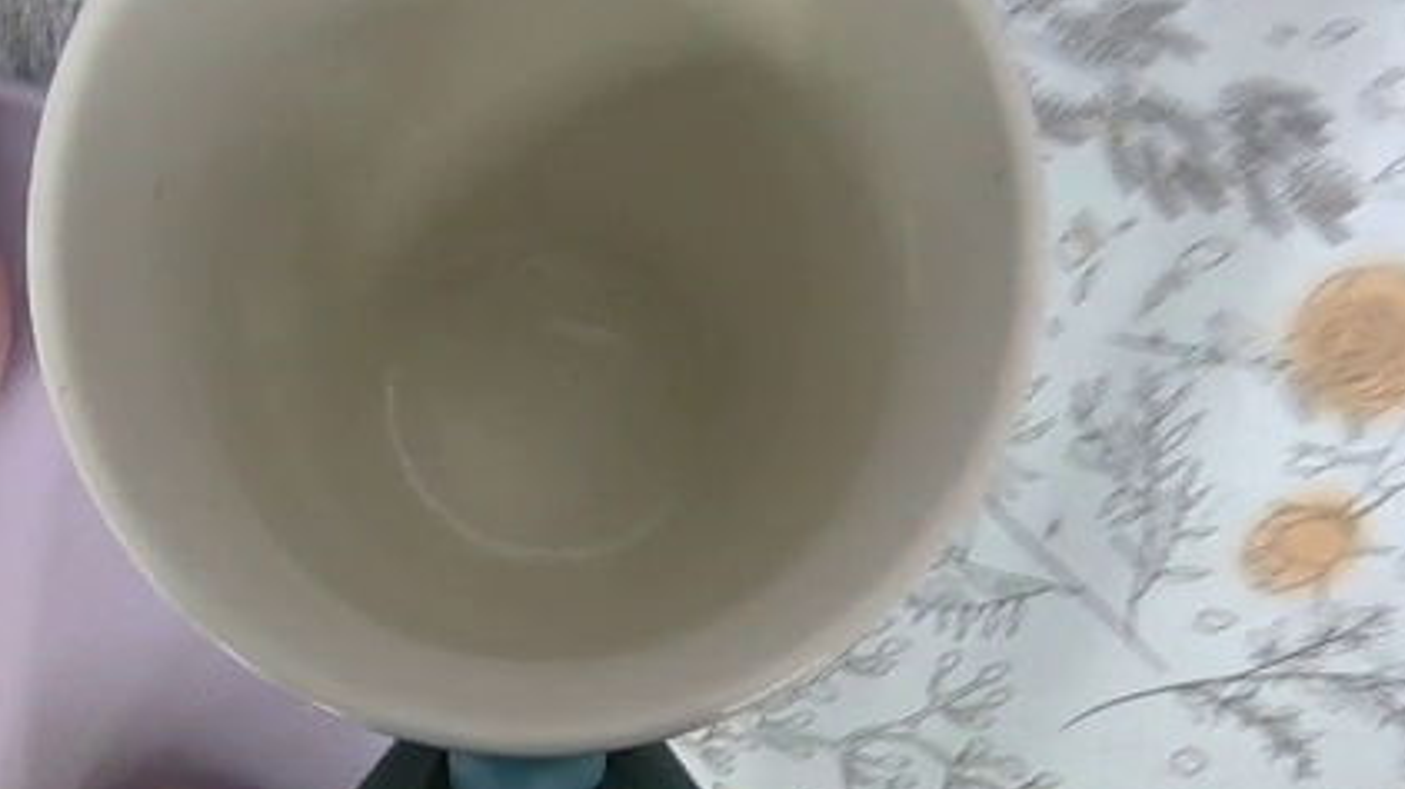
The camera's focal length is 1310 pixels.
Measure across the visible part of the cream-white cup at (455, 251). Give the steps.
Actual size ~ 8.0 cm
Edges: (31, 251), (1040, 251)
Size in the image = 1040 - 31 = 1009 px
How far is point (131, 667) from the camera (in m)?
0.265
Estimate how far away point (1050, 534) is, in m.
0.248
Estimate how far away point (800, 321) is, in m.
0.141
